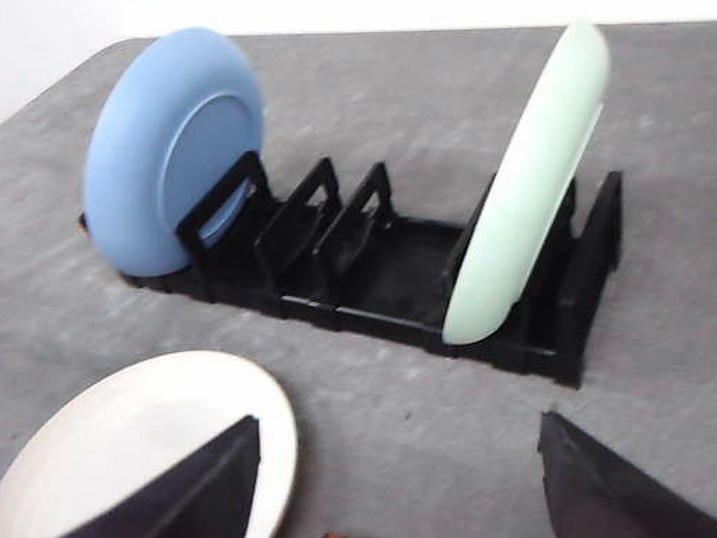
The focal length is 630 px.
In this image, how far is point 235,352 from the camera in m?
0.478

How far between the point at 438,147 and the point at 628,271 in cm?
23.1

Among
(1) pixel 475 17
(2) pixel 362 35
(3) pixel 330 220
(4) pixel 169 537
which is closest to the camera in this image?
(4) pixel 169 537

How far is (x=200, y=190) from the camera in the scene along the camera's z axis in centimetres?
49.2

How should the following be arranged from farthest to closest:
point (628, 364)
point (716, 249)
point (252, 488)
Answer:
1. point (716, 249)
2. point (628, 364)
3. point (252, 488)

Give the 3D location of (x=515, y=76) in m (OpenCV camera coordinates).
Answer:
(0.160, -0.197, 0.644)

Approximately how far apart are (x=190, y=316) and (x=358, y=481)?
21.7 cm

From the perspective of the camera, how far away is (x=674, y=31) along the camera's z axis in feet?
2.041

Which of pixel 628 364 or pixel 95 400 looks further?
pixel 95 400

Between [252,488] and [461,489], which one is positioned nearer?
[252,488]

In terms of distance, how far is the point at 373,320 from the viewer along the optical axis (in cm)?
43.6

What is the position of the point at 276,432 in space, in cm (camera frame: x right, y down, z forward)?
(-5.1, 10.2, 39.6)

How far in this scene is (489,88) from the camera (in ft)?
2.104

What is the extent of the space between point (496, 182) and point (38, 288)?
484 millimetres

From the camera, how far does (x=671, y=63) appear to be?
1.917ft

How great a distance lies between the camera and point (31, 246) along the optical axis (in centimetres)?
65.9

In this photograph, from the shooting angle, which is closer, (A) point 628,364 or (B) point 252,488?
(B) point 252,488

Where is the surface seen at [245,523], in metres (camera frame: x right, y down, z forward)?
(-0.020, 0.045, 0.113)

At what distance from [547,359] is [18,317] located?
1.510 ft

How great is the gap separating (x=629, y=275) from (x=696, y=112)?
0.200m

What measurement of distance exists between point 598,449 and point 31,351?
539 mm

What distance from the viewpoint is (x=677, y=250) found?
427 mm

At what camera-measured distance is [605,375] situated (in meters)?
0.375
